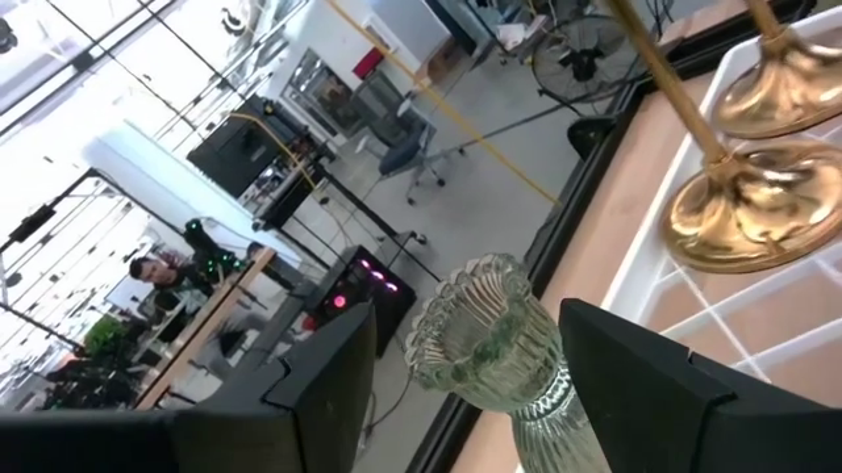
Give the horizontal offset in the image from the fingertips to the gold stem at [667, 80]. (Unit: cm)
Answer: Something like 7.3 cm to the right.
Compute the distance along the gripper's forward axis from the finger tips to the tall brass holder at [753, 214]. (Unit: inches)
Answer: The tall brass holder at [753, 214]: 2.2 in.
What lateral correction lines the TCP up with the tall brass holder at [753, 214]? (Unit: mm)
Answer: That's 114 mm to the right.
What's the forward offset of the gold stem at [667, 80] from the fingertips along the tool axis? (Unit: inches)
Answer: Roughly 2.3 in.
